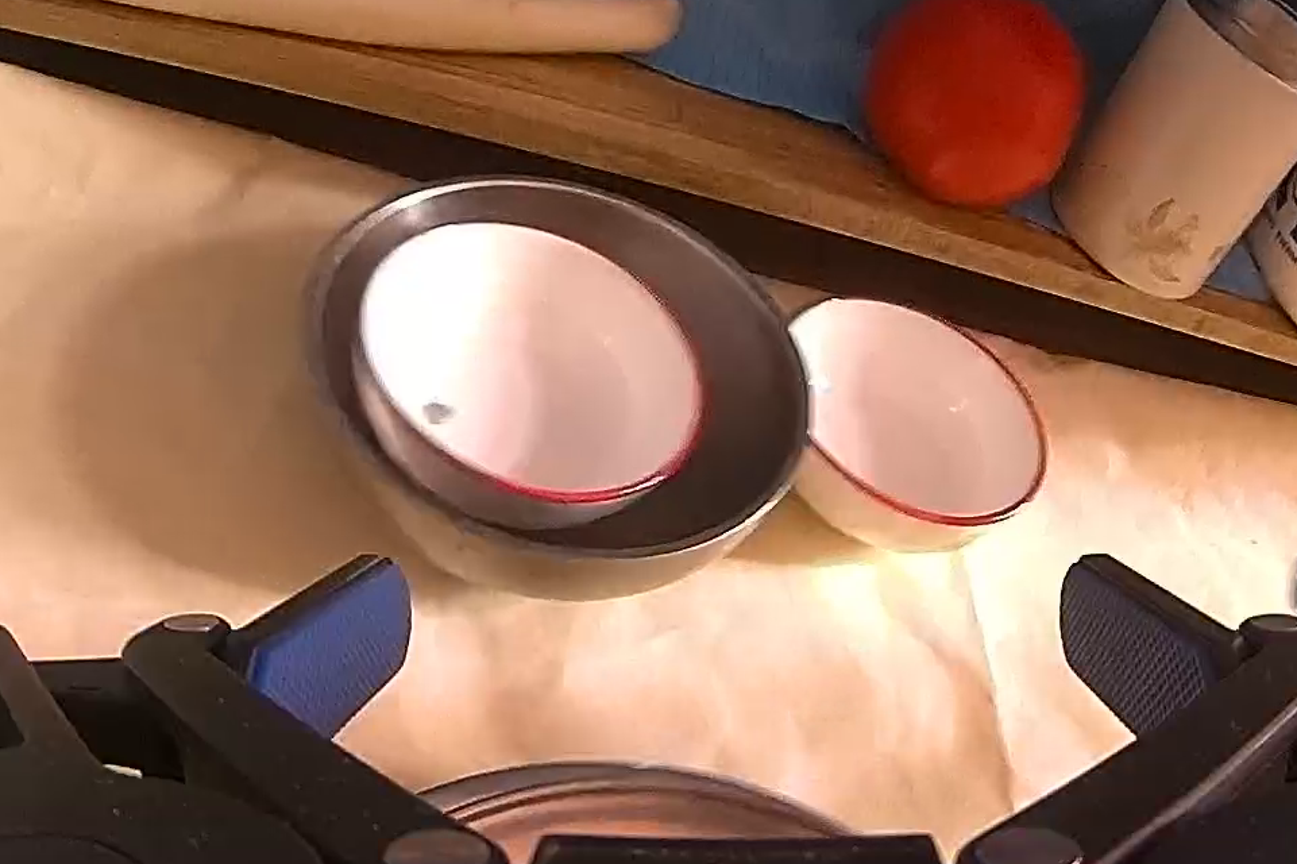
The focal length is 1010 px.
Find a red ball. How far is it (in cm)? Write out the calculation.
Pixel: (975, 95)
Edges: (865, 71), (1081, 119)
Size in pixels = √((1081 − 865)² + (119 − 71)²) = 221 px
Physical size ≈ 6.9 cm
Depth = focal length × physical size / size in pixels = 1010 × 6.9 / 221 = 31.5 cm
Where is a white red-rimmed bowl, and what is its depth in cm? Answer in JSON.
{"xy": [529, 371], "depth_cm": 26.1}
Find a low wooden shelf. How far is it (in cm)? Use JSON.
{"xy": [725, 149], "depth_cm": 29.6}
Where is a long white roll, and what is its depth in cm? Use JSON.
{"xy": [307, 0], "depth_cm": 25.4}
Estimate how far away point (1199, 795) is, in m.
0.062
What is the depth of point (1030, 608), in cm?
28.6
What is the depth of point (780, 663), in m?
0.246
